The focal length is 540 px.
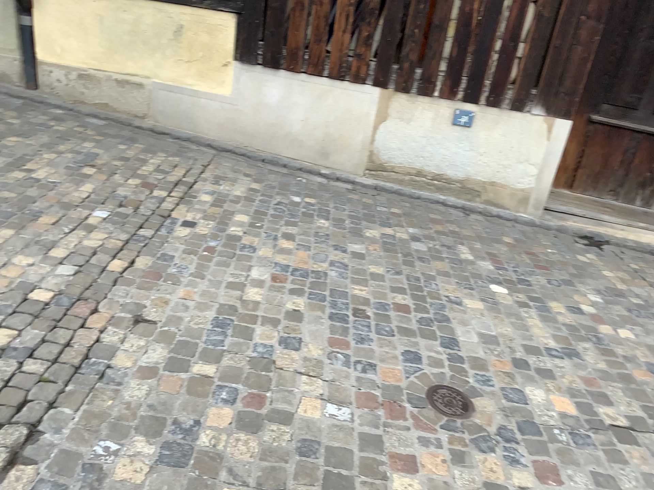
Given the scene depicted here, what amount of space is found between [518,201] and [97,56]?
3618mm

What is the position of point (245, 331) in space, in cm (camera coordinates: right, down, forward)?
(-32, 37, 230)

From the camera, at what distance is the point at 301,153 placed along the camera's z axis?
4465 millimetres

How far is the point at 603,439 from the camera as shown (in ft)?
6.76

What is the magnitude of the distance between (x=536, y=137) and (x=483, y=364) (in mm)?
2501

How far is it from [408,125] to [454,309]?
1930mm

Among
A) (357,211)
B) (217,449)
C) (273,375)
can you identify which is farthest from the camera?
(357,211)

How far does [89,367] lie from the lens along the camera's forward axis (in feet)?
6.31

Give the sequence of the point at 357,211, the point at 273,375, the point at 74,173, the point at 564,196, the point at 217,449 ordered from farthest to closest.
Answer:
the point at 564,196 > the point at 357,211 > the point at 74,173 > the point at 273,375 > the point at 217,449

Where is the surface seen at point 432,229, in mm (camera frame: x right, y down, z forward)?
(774, -110, 3812)

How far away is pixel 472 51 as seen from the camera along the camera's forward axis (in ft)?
13.2

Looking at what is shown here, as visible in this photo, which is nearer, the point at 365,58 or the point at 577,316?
the point at 577,316

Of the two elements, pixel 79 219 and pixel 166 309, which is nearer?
pixel 166 309

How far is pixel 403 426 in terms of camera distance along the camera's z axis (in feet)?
6.38

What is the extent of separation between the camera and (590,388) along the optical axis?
234 cm

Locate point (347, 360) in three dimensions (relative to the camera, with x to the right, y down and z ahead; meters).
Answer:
(0.11, 0.47, 2.24)

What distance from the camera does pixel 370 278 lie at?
2.97m

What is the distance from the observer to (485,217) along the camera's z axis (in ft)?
14.1

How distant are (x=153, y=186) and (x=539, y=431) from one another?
2.64 m

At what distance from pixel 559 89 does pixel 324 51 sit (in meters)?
1.79

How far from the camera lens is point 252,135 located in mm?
4438

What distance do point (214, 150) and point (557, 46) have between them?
2.71 meters

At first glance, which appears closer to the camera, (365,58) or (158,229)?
(158,229)
